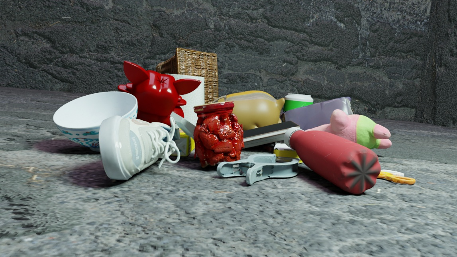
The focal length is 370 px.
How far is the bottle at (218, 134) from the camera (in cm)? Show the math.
Opposite edges: (214, 102), (214, 165)
True size parallel to the image plane: about 10.9 cm
Size in the image = 165 - 102 = 63 px
Distance = focal length * true size / size in the image = 370 * 10.9 / 63 = 64.0 cm
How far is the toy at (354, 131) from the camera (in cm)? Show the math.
Opposite edges: (317, 126), (389, 147)
True size parallel to the image plane: about 19.5 cm
Size in the image = sqrt((389 - 317)^2 + (147 - 126)^2) = 75 px
Distance = focal length * true size / size in the image = 370 * 19.5 / 75 = 96.2 cm
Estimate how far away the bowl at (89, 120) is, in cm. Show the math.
Opposite edges: (70, 140), (124, 92)
True size parallel to the image plane: about 13.4 cm
Size in the image = sqrt((124 - 70)^2 + (140 - 92)^2) = 72 px
Distance = focal length * true size / size in the image = 370 * 13.4 / 72 = 68.9 cm
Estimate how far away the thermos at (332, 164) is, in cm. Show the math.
Opposite edges: (284, 137), (377, 178)
True size parallel to the image plane: about 17.8 cm
Size in the image = sqrt((377 - 284)^2 + (178 - 137)^2) = 102 px
Distance = focal length * true size / size in the image = 370 * 17.8 / 102 = 64.6 cm
